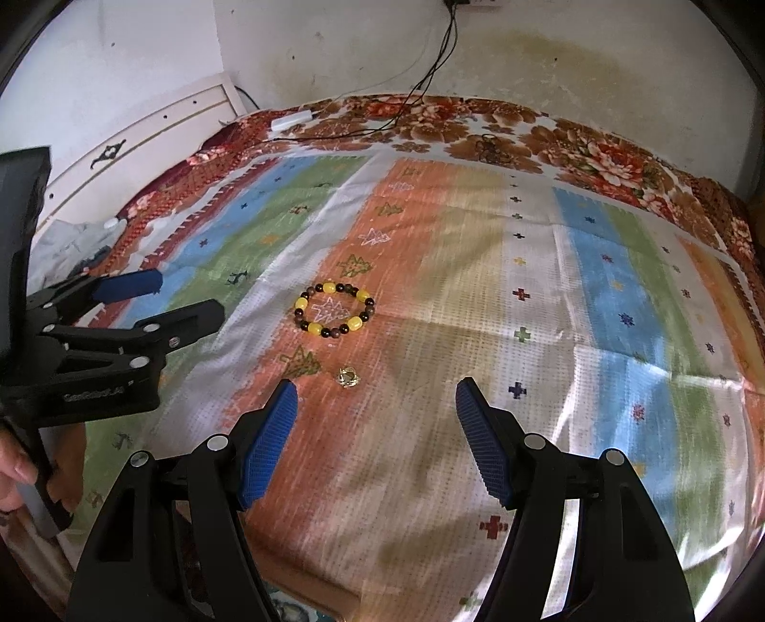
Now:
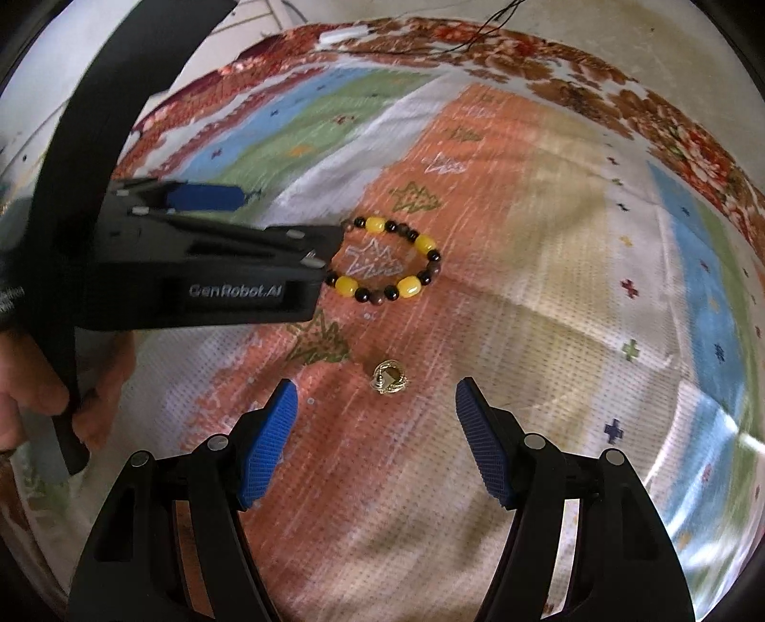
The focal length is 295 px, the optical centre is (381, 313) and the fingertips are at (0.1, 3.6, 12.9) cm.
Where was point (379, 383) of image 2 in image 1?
[342, 381]
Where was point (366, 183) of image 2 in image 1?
[320, 260]
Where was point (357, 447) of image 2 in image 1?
[333, 421]
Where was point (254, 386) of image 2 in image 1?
[261, 396]
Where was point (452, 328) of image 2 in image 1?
[385, 344]
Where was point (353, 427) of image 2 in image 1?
[329, 409]
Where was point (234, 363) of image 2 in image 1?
[246, 385]
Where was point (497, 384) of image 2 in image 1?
[418, 372]
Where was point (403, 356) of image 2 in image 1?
[355, 364]
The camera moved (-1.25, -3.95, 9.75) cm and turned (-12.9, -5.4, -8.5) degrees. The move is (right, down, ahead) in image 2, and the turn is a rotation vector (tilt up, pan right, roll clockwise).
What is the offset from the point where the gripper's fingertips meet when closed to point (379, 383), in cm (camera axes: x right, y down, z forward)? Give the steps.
Same point in image 1: (342, 381)
Lens distortion: small
Corrected for the turn = (342, 381) rotated by (12.9, 5.4, 8.5) degrees = (366, 309)
Parallax in y = 309 - 383 = -74 px
Pixels from centre = 309 - 313 = -4 px
Depth = (focal length · move down - pixels from centre · move ahead) / parallax = (295 · (-3.95) - (-4) · 9.75) / (-74) = (-1165.25 - (-39)) / (-74) = -1126.25 / (-74) = 15.2 cm
Right of the camera = (x - centre x) · depth / focal length = (379 - 381) · 15.2 / 295 = -0.1 cm
Down from the camera = (y - centre y) · depth / focal length = (383 - 313) · 15.2 / 295 = 3.6 cm
Offset = (right, down, depth) - fingertips = (-0.1, 3.6, 15.2) - (0.1, 3.6, 12.9) = (-0.2, 0.0, 2.3) cm
Between the fingers? no
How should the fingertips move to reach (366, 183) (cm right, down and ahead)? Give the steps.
Same point in image 1: (320, 260)
Lens distortion: small
Corrected for the turn = (320, 260) rotated by (12.9, 5.4, 8.5) degrees = (359, 182)
Parallax in x = 359 - 366 = -7 px, too small to triangulate
Depth by eye ≈ 23.4 cm
Right of the camera ≈ -1.2 cm
Down from the camera ≈ -11.0 cm
Offset = (right, down, depth) - fingertips = (-1.2, -11.0, 23.4) - (0.1, 3.6, 12.9) = (-1.3, -14.6, 10.5) cm
Between the fingers? no
